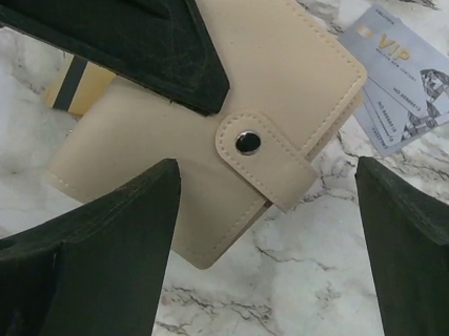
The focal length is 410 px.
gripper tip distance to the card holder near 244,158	0.4in
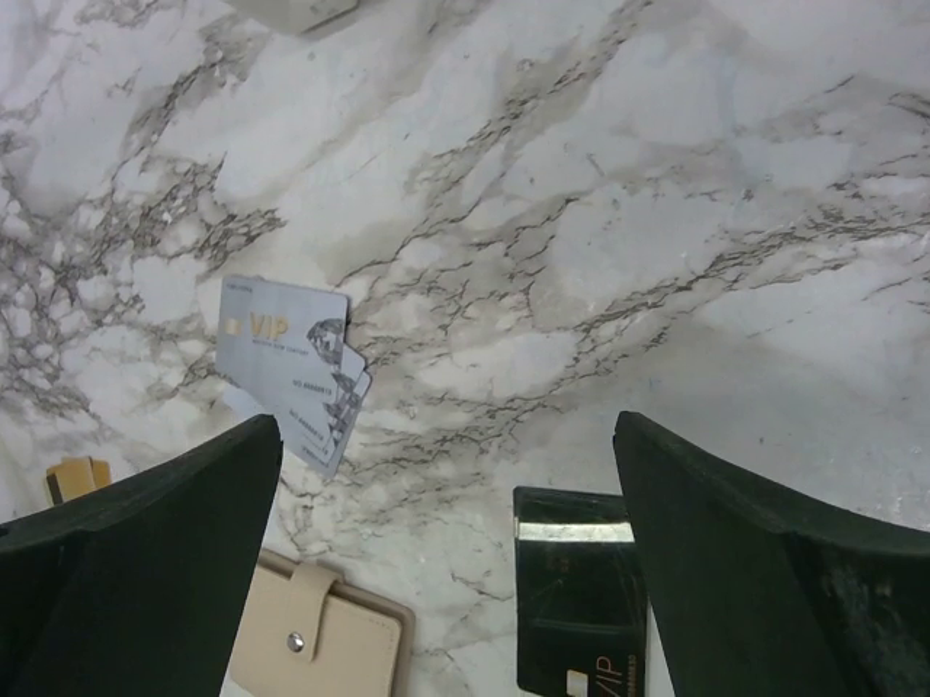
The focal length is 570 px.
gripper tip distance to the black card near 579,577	4.8in
